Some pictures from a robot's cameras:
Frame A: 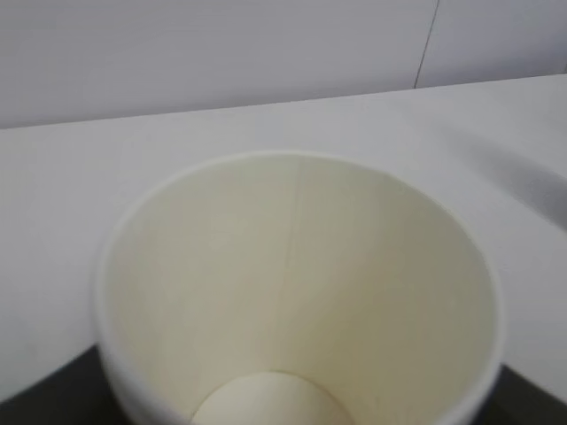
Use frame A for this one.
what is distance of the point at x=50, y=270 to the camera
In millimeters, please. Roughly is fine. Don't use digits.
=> one hundred ninety-eight millimetres
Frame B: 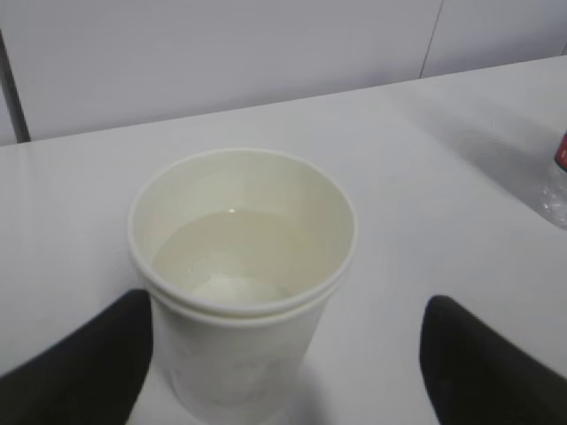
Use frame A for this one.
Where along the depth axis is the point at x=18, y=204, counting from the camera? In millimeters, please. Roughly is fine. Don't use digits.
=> two hundred thirty-six millimetres
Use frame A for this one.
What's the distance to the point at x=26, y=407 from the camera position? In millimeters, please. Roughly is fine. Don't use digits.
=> sixty-seven millimetres
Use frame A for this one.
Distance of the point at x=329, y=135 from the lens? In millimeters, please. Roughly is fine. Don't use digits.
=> three hundred forty-nine millimetres
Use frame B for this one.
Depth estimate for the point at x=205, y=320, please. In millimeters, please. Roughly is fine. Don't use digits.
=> one hundred twenty-nine millimetres
